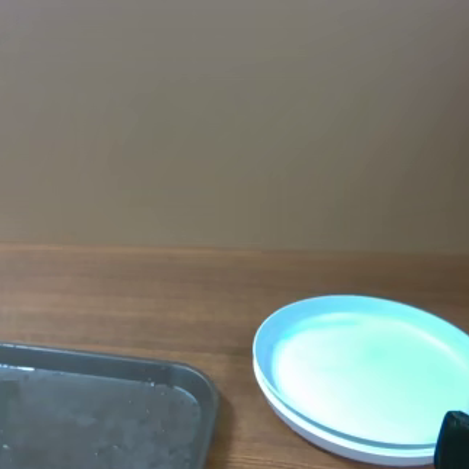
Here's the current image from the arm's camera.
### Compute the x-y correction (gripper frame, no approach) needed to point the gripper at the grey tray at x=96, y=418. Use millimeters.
87 left, then 184 down

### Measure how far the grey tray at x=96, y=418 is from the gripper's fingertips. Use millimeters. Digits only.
285

